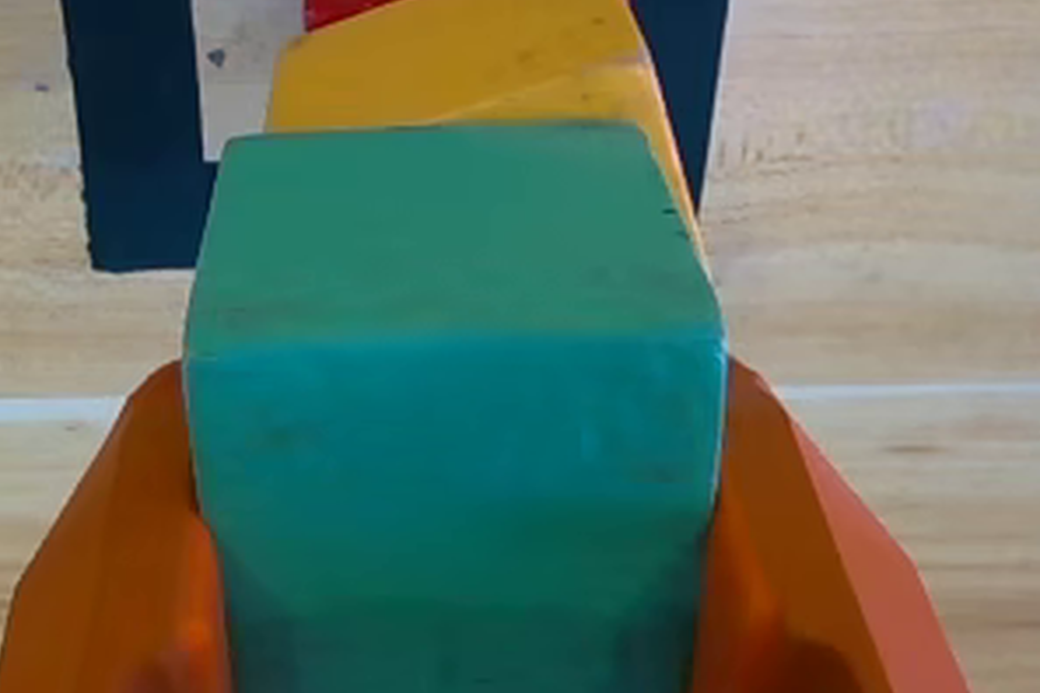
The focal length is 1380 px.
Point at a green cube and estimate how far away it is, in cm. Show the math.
Location: (453, 330)
Opposite edges: (195, 432), (723, 416)
Apparent size = √((723 - 195)² + (432 - 416)²) = 528 px
True size ≈ 4.0 cm
Depth = focal length · true size / apparent size = 1380 · 4.0 / 528 = 10.5 cm
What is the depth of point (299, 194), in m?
0.120
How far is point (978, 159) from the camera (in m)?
0.224
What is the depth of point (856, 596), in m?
0.098
